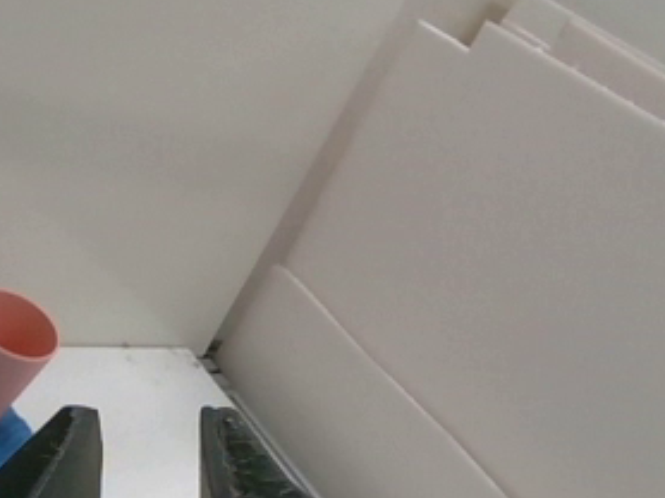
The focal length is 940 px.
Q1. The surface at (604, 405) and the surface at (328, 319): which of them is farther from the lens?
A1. the surface at (328, 319)

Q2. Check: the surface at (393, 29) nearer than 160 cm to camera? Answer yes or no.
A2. yes

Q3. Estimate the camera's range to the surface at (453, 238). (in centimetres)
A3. 102.9 cm

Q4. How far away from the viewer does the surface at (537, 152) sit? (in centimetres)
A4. 97.6 cm

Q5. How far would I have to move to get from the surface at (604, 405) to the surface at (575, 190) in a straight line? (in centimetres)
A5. 20.6 cm

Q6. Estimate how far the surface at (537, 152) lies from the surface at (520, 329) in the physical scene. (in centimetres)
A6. 17.6 cm

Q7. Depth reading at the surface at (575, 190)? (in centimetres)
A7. 95.0 cm

